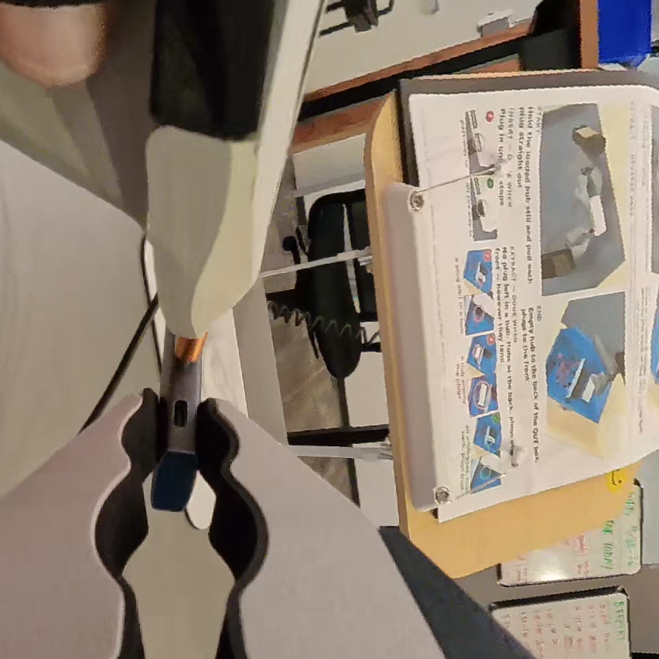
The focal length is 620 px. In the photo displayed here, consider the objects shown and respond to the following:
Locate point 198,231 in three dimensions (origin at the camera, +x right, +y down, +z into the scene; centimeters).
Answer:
(-2.2, -1.5, 10.1)

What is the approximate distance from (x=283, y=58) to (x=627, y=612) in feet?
6.350

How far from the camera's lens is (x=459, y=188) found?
1.548 feet

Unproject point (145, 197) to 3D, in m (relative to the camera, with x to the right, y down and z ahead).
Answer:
(-0.031, -0.021, 0.103)

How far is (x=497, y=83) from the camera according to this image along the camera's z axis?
49.1 centimetres

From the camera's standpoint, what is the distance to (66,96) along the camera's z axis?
9.6cm

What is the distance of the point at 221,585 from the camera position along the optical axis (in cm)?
48.0

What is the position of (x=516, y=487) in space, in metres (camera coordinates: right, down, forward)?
(0.133, 0.125, 0.500)

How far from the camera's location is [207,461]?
123 millimetres

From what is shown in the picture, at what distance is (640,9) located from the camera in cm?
169.0

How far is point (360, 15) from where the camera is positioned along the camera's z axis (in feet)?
7.845

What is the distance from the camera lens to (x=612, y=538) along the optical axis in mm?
1627

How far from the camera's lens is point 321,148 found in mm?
4248
